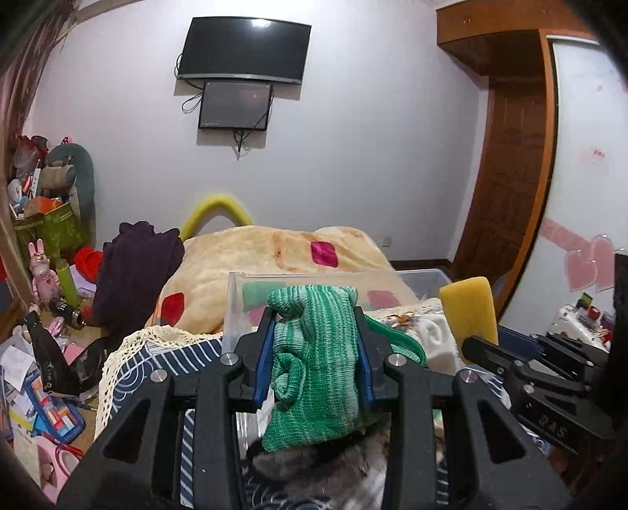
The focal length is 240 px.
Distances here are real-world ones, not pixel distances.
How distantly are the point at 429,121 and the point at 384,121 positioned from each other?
1.460 ft

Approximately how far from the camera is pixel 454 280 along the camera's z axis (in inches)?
79.36

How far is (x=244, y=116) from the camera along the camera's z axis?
1.144 meters

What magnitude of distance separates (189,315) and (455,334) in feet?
1.622

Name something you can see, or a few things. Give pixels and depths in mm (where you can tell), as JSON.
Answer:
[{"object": "beige blanket", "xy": [275, 251], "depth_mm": 710}, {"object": "green knitted cloth", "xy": [314, 369], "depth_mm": 82}, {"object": "clear plastic bin", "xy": [236, 306]}, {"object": "wooden door", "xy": [510, 196], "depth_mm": 1450}]

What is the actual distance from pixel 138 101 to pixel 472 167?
269.5cm

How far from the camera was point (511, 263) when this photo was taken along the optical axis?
1458mm

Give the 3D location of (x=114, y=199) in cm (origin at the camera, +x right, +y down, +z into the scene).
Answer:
(-129.3, -34.6, 112.7)

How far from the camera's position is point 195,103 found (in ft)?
3.513

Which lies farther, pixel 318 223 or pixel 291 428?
pixel 318 223

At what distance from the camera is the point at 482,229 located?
5.855 ft

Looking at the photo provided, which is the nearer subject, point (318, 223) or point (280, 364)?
point (280, 364)

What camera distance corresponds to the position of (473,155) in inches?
70.19

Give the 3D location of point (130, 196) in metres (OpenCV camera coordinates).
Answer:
(-1.160, -0.362, 1.169)

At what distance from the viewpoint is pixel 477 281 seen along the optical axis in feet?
0.465

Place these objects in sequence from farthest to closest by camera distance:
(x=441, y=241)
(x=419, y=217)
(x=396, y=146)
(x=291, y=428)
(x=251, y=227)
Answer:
1. (x=441, y=241)
2. (x=419, y=217)
3. (x=396, y=146)
4. (x=251, y=227)
5. (x=291, y=428)

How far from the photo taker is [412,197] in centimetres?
179.7

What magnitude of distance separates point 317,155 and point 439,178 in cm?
110.0
